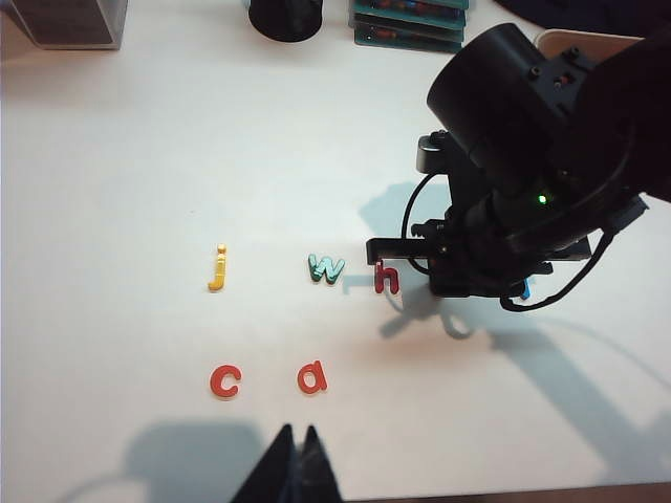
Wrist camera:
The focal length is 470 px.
> What's the distance between the gripper's fingertips and the orange-red letter located at (316, 369)? Use mm. Roughly is fine.
~293 mm
